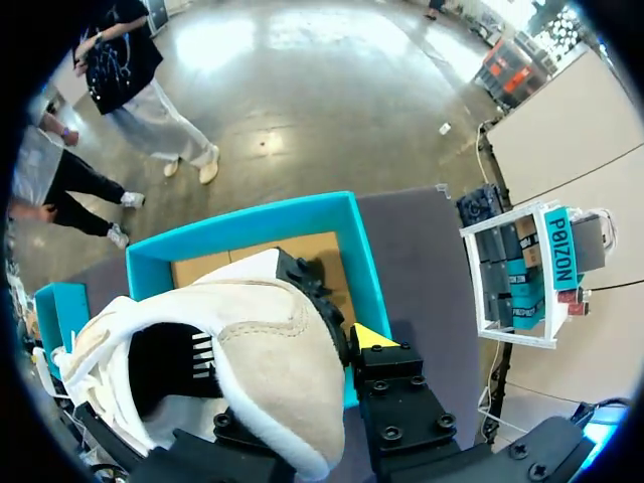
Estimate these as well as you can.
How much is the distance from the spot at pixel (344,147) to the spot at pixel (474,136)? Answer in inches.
~62.6 inches
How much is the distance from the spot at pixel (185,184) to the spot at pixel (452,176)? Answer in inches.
~80.3 inches
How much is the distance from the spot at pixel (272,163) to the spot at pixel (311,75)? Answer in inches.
~43.1 inches
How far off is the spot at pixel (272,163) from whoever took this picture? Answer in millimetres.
Maybe 1254 millimetres.
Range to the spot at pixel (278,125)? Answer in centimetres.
About 131.9 centimetres.
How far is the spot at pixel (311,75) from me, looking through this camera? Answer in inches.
It's 58.5 inches away.
